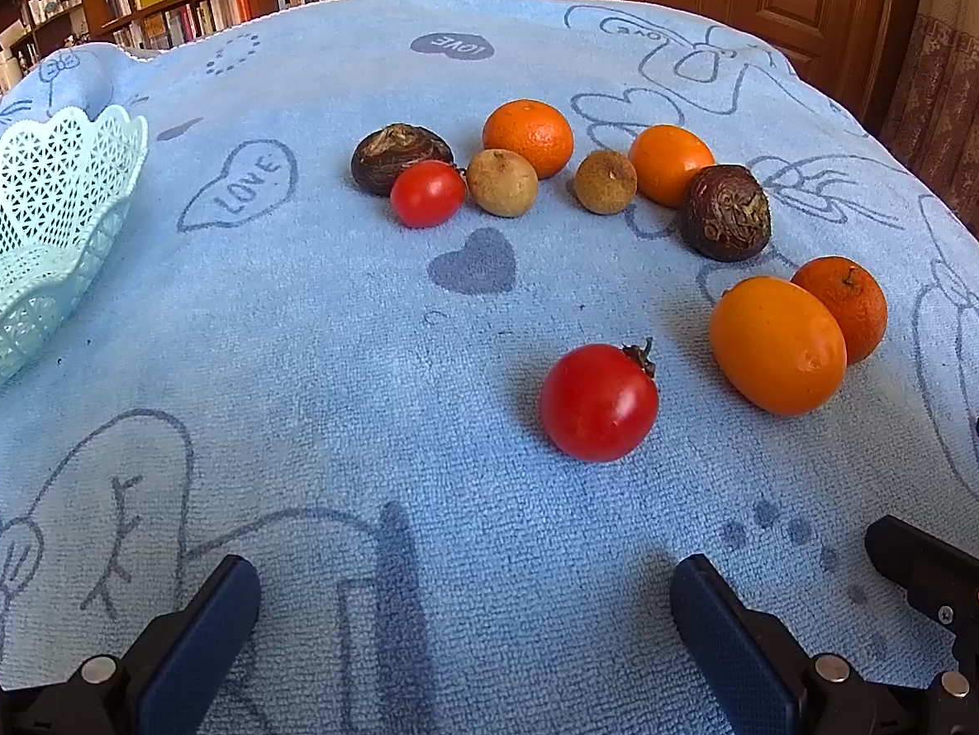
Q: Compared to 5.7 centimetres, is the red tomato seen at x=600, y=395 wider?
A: No
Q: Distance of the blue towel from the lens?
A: 9.0 centimetres
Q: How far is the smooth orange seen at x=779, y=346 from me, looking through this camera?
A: 11.6 centimetres
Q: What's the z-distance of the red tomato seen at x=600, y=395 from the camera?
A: 11.3 centimetres
